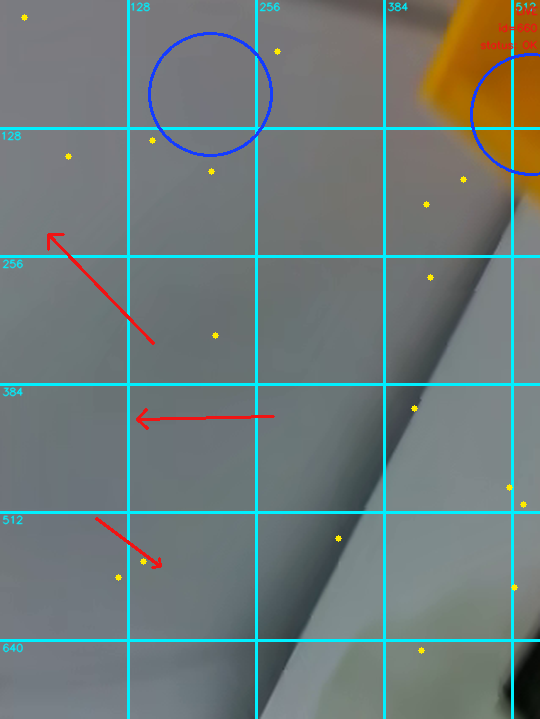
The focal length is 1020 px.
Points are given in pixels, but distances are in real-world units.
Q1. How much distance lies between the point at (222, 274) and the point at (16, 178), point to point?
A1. 10.7 cm

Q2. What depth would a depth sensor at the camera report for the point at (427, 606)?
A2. 52.8 cm

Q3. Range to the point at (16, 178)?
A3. 39.5 cm

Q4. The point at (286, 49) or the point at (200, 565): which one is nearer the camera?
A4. the point at (286, 49)

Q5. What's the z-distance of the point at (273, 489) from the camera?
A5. 56.5 cm

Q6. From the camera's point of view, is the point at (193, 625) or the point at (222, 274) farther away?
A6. the point at (193, 625)

